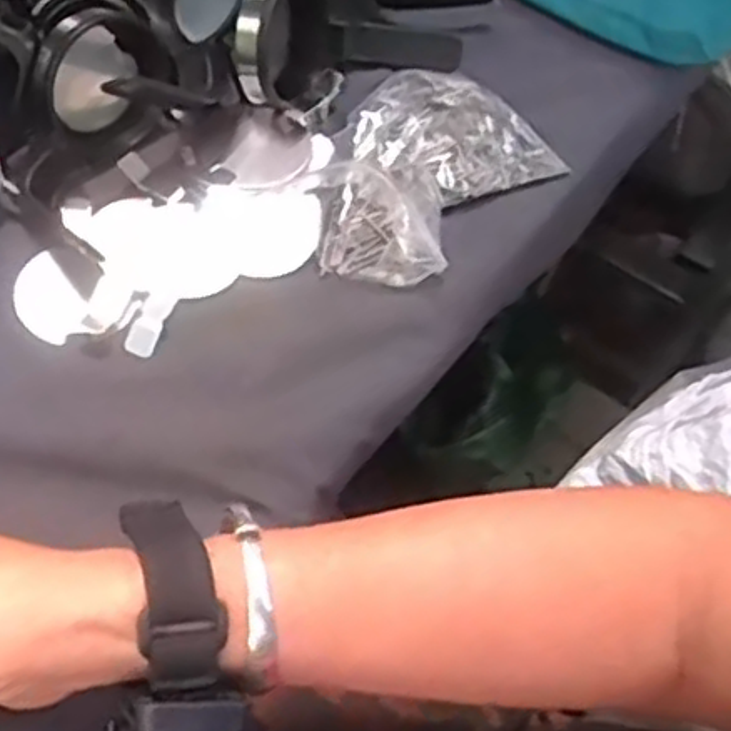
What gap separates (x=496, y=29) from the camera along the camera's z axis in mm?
609

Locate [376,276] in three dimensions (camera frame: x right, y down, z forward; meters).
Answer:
(0.005, -0.043, 0.486)

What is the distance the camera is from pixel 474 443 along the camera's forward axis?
33.30 inches

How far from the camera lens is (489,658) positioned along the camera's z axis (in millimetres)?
335

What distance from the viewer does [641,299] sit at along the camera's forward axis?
97.0 centimetres

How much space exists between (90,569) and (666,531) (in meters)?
0.184

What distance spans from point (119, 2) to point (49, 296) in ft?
0.517

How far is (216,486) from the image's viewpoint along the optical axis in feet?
1.357

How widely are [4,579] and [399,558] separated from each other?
12.4cm

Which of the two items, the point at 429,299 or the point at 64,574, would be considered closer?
the point at 64,574

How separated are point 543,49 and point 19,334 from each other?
1.182ft

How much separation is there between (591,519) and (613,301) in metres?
0.681

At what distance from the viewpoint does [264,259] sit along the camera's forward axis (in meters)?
0.478

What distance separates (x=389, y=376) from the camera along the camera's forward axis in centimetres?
46.2

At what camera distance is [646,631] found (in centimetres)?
33.6

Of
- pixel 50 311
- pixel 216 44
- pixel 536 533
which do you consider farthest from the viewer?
pixel 216 44

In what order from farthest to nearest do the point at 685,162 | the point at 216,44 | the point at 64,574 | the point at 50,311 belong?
the point at 685,162
the point at 216,44
the point at 50,311
the point at 64,574

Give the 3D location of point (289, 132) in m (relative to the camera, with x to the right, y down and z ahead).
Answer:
(-0.040, -0.121, 0.513)

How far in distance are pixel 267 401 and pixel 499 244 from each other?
159 millimetres

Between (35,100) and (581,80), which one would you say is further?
(581,80)

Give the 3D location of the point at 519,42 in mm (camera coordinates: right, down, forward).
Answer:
(93, -196, 611)

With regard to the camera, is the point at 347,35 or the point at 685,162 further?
the point at 685,162

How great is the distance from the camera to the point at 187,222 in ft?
1.576
